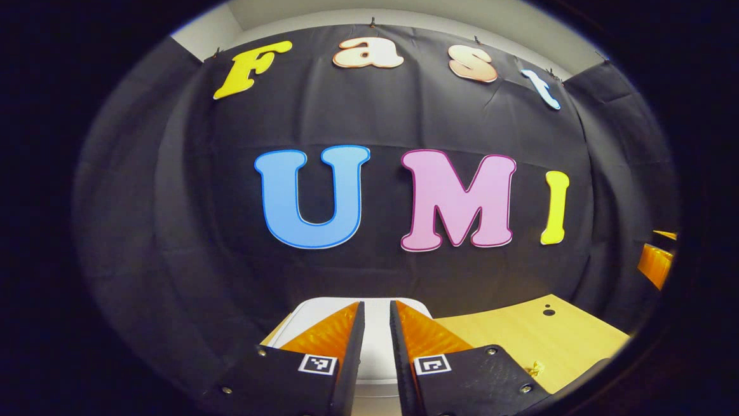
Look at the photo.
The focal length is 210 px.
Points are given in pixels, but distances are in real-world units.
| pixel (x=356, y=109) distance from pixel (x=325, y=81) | 164 mm. |
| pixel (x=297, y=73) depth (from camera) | 502 mm. |
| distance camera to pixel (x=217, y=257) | 567 mm. |
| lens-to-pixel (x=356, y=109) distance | 518 mm. |
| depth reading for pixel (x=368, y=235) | 558 mm. |
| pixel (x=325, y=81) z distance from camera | 508 mm. |
